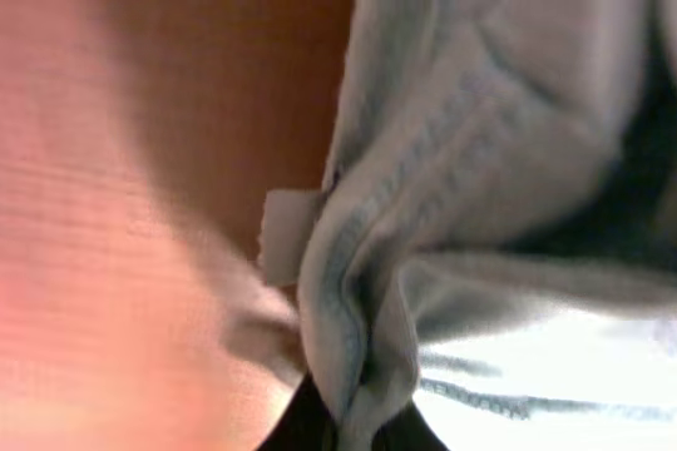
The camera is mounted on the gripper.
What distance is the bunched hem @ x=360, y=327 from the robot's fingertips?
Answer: 0.4 inches
